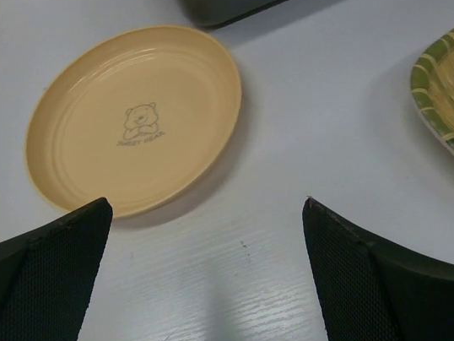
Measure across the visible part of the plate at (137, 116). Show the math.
Actual size ~ 19.4 cm
Edges: (39, 191), (228, 53)
Apparent size = sqrt((228 - 39)**2 + (191 - 53)**2) = 234 px
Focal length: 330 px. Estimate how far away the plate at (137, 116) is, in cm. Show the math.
Distance from the camera = focal length * actual size / apparent size = 330 * 19.4 / 234 = 27.4 cm
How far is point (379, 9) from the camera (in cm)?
30.0
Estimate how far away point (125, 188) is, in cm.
27.0
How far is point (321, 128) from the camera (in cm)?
25.7
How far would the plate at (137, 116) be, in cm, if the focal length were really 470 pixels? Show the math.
Distance from the camera = focal length * actual size / apparent size = 470 * 19.4 / 234 = 39.0 cm
